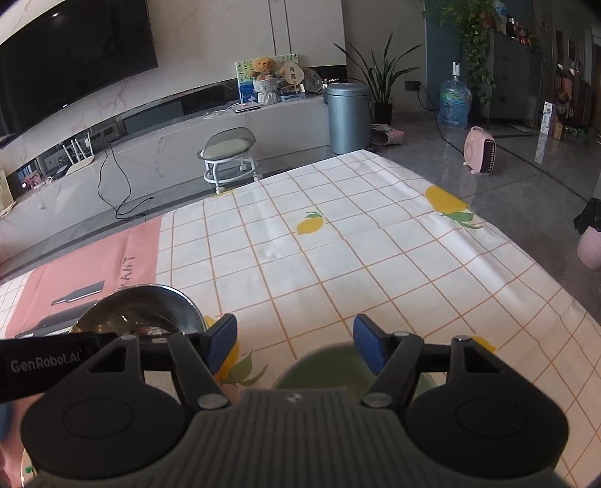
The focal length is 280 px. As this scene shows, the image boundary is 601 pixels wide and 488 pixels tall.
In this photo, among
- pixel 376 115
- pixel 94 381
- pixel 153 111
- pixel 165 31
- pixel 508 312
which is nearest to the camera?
pixel 94 381

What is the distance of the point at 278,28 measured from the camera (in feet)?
4.202

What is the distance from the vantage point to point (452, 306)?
0.223 metres

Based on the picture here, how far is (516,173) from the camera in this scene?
1237 mm

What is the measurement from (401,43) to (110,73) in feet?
6.299

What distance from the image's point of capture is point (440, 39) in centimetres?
152.7

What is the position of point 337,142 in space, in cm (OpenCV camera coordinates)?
(22.8, -60.5, 146.0)

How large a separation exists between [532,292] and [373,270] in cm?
17.9

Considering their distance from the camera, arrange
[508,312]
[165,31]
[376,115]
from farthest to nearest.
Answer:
[376,115], [165,31], [508,312]

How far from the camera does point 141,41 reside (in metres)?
0.993

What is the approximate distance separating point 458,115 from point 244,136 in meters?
1.732

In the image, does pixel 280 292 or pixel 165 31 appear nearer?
pixel 280 292

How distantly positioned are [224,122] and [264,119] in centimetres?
21.9

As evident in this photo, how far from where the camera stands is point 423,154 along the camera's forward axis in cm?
144.5

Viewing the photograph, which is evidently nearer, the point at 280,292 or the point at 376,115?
the point at 280,292

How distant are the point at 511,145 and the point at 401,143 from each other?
104.6 cm

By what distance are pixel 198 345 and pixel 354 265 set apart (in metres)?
0.205

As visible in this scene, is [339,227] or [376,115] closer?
[339,227]

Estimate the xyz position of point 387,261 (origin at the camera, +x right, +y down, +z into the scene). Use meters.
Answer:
(0.093, 0.009, 0.276)

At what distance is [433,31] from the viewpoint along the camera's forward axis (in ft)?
4.868

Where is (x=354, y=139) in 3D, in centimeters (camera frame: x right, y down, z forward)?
(31.1, -60.7, 140.9)

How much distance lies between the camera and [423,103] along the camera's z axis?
74.78 inches

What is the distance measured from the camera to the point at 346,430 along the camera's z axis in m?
0.047
